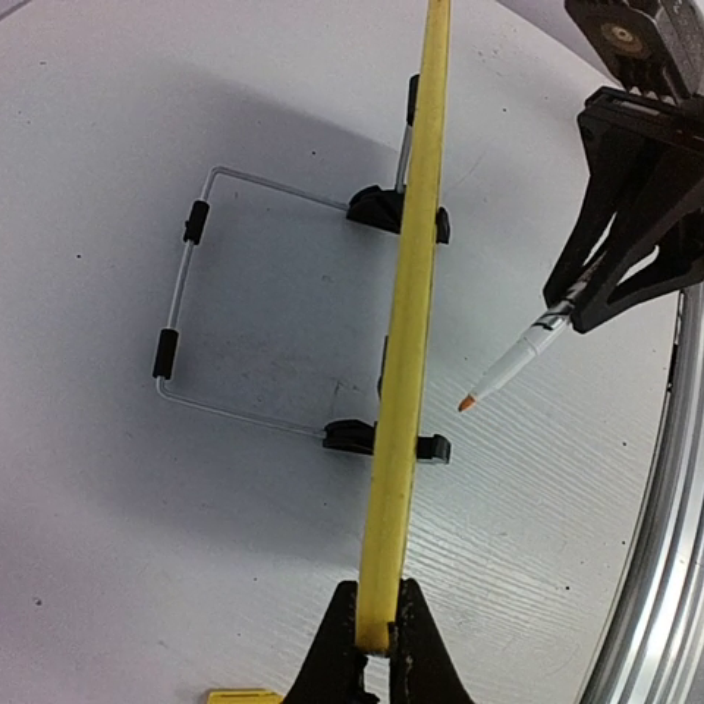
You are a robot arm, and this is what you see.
- If the image's left-right axis were kept as is, which side of the yellow strip at pixel <402, 387> would the marker at pixel <549, 326> be on: right or left?
= right
- Suppose the yellow strip at pixel <402, 387> is dragged straight away from the marker at pixel <549, 326>. Which way does it move in the camera's view, left or right?
= left
